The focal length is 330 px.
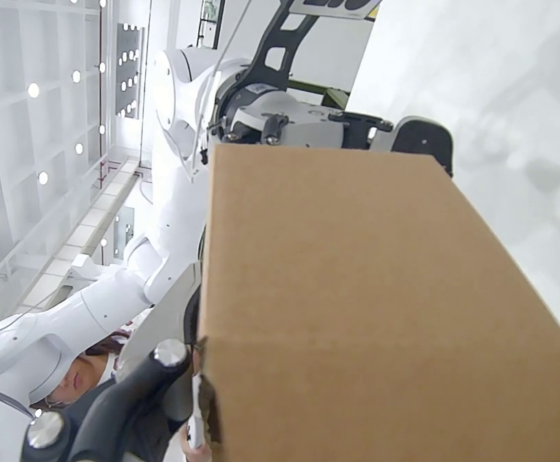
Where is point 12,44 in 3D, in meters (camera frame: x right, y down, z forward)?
(-3.695, -2.655, 4.029)

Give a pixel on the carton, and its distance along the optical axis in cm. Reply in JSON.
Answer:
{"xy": [373, 359], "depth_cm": 6.2}

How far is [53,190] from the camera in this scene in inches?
211.69

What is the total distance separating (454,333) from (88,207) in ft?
23.850

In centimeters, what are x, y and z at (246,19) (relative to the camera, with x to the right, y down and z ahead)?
(-13.9, -88.3, 139.2)

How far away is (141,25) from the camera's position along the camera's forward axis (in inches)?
227.06

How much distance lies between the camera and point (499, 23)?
0.292 meters

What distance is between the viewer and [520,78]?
0.267m

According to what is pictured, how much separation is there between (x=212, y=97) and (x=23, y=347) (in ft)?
1.502

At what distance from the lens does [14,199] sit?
4520 mm

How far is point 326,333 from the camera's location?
6.3 cm

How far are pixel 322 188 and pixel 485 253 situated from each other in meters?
0.045

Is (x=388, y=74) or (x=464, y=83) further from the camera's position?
(x=388, y=74)

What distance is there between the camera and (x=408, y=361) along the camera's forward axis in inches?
2.49

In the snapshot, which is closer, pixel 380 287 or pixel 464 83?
pixel 380 287

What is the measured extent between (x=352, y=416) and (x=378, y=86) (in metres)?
0.490

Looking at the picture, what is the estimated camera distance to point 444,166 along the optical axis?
221mm

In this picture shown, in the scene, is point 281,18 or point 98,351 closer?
point 281,18
